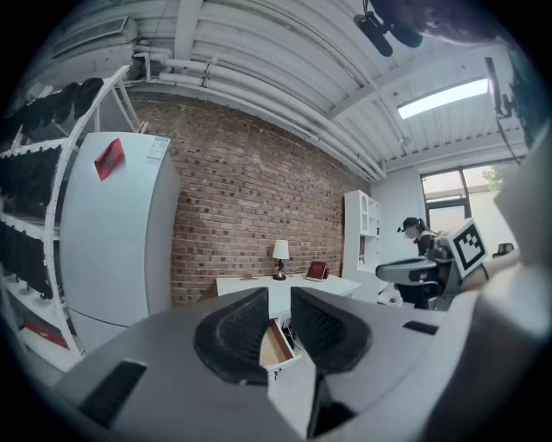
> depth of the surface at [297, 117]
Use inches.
49.7 in from the camera.
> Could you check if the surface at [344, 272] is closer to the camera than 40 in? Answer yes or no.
no
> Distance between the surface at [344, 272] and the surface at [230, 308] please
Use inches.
Estimated: 83.1 in.
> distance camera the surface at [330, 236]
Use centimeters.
Estimated at 176.9 cm.
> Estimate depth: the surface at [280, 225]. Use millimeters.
The depth is 1373 mm.
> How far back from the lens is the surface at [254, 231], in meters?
Somewhere near 1.224 m.
